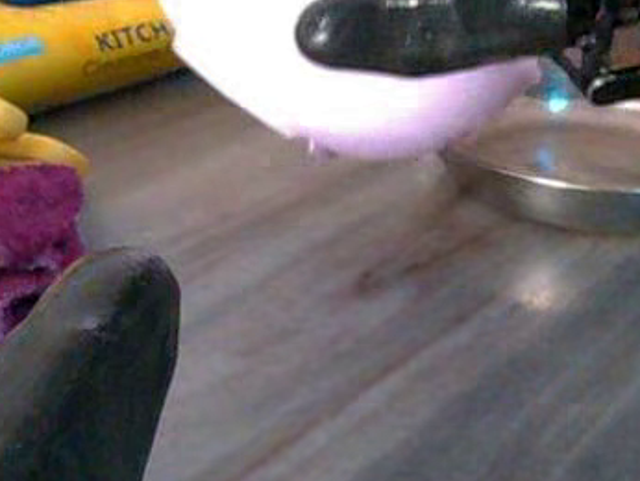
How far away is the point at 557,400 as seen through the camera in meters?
0.198

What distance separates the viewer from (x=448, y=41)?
0.172m

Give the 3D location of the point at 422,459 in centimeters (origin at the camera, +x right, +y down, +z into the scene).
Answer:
(2.6, 5.4, 18.3)

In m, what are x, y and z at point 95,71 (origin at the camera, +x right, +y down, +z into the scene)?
(-0.112, -0.085, 0.385)

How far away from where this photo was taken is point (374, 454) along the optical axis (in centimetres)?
18.5

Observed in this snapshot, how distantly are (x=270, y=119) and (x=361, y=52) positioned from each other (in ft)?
0.154

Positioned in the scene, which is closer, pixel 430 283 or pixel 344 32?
pixel 344 32

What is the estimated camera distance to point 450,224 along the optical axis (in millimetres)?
285

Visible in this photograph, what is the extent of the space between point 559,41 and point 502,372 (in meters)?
0.092

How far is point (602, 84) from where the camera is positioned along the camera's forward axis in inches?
6.80

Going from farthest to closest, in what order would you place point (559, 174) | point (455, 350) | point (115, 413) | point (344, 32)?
point (559, 174) > point (455, 350) > point (344, 32) > point (115, 413)

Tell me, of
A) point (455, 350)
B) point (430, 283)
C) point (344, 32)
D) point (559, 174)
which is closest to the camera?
point (344, 32)

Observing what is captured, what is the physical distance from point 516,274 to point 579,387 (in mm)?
58

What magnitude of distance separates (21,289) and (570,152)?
0.743 feet

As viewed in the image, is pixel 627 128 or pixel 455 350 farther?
pixel 627 128

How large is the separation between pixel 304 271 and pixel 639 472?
127mm

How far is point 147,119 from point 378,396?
0.242m

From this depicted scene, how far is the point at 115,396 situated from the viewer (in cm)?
7.7

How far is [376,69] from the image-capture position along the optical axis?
0.180 meters

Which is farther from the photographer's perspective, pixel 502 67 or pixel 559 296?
pixel 559 296

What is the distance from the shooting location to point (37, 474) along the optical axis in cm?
6.1

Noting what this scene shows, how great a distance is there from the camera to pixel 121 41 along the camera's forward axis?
1.275 feet

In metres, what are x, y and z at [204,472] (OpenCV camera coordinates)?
(-0.028, 0.057, 0.183)
